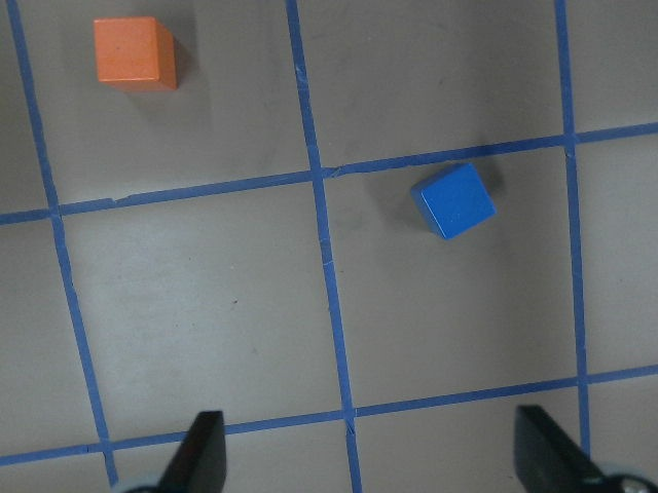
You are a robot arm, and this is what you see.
How far does the camera sit from the spot at pixel (210, 109)?
(A) 43.3 centimetres
(B) 21.4 centimetres
-> A
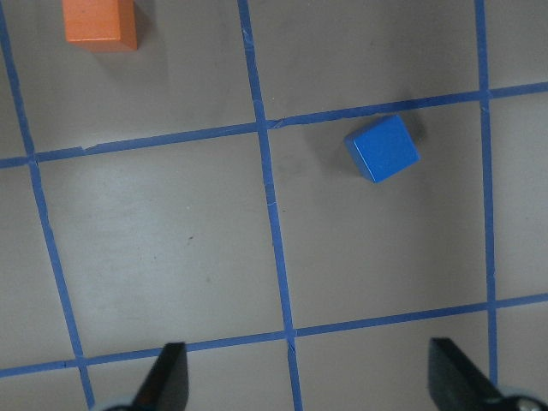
How far does the camera sit from the spot at pixel (204, 343)?
(A) 81.4 centimetres
(B) 26.4 centimetres
(C) 142.8 centimetres
(D) 46.4 centimetres
-> D
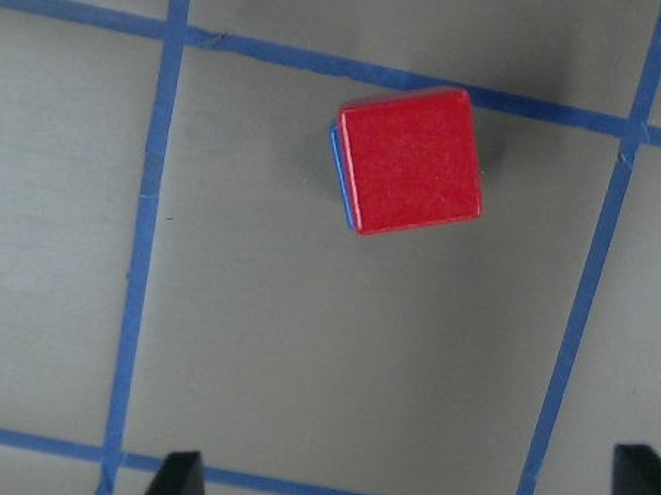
How far does the camera sit from the spot at pixel (109, 321)?
(A) 70.1 centimetres
(B) 10.7 centimetres
(C) 20.1 centimetres
(D) 37.5 centimetres
-> D
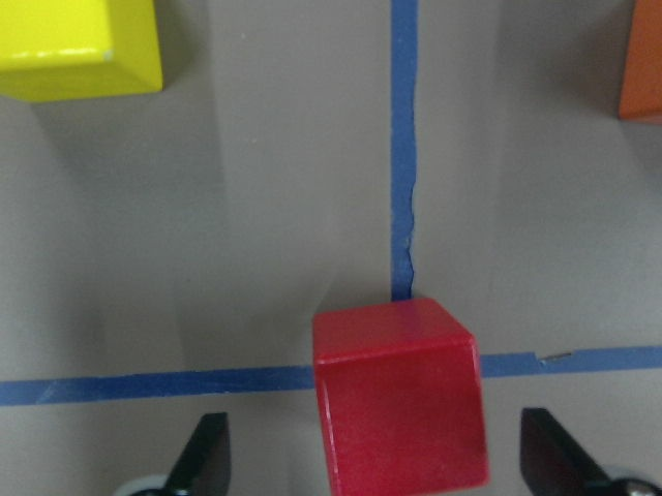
How far does the camera sit from the spot at pixel (172, 188)?
(A) 66.5 centimetres
(B) 129.4 centimetres
(C) 17.5 centimetres
(D) 34.1 centimetres
-> C
